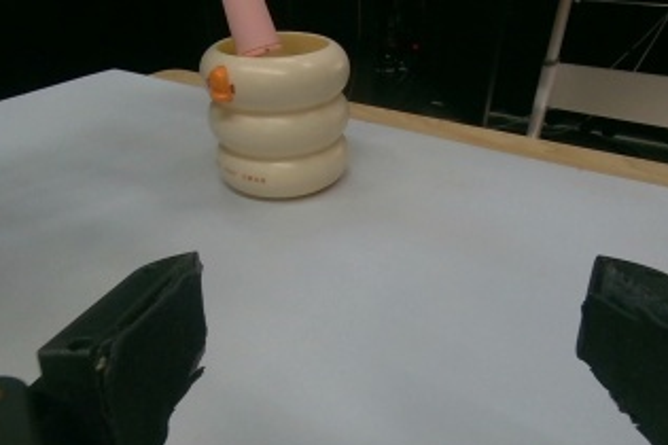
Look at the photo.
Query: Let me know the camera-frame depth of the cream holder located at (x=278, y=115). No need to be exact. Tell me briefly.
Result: It's about 300 millimeters away.
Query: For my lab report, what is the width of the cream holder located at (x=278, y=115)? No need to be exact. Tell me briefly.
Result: Probably around 95 millimeters.
